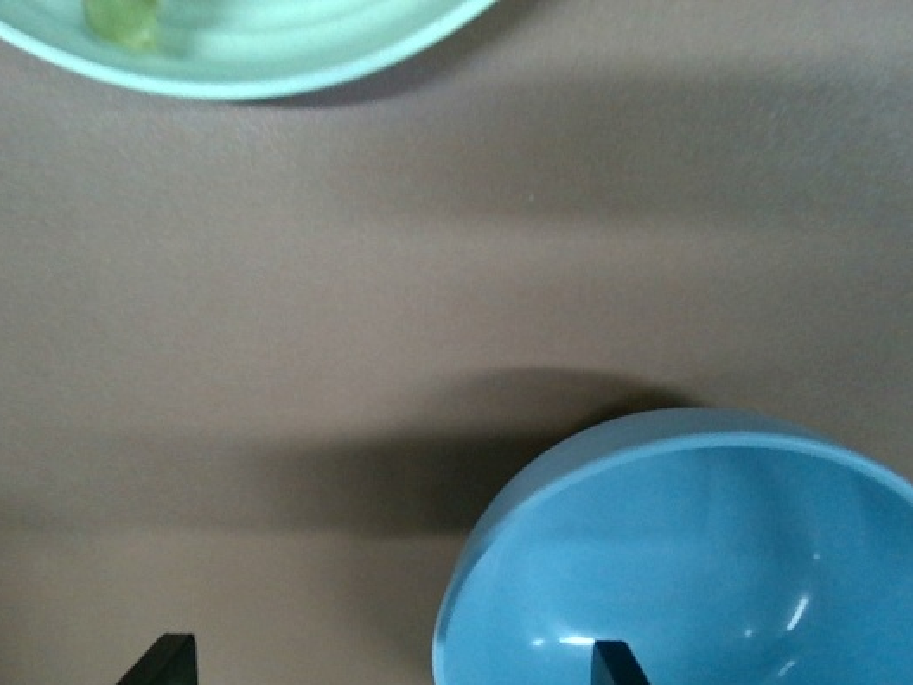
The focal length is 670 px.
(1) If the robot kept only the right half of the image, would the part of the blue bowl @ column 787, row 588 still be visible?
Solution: yes
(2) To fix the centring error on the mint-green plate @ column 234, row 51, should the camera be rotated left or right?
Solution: left
